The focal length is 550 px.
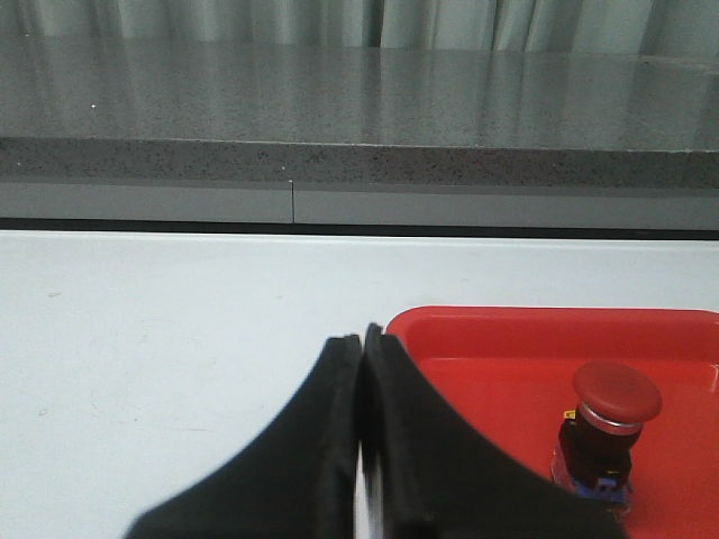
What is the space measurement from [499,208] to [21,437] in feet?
1.435

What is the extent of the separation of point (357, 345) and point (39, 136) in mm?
504

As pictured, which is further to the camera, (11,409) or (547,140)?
(547,140)

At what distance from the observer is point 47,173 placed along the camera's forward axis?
1.716 feet

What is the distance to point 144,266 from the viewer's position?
0.495 metres

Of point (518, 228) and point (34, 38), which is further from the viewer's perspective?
point (34, 38)

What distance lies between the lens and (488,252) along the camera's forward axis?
0.541m

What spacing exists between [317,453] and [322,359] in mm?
36

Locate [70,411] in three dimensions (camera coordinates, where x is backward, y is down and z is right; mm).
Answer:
(-339, 102, -177)

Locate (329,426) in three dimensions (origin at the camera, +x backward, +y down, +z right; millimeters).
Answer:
(-81, 27, -4)

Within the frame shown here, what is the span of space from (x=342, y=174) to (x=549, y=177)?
0.652 ft

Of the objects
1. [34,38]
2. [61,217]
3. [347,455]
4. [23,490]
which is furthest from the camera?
[34,38]

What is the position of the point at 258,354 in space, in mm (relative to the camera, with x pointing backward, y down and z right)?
(-392, 78, -72)

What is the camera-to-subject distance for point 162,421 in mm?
334

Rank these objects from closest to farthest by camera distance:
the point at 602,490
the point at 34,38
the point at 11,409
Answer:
the point at 602,490 < the point at 11,409 < the point at 34,38

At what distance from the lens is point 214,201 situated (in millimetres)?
550

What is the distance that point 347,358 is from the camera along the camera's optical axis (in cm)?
10.8

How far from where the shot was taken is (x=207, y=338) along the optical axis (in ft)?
1.335

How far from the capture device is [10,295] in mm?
449

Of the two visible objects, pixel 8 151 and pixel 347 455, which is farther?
pixel 8 151

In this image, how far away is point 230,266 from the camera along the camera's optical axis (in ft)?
1.641

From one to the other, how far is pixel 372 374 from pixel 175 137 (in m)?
0.465

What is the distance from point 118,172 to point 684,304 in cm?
51.7
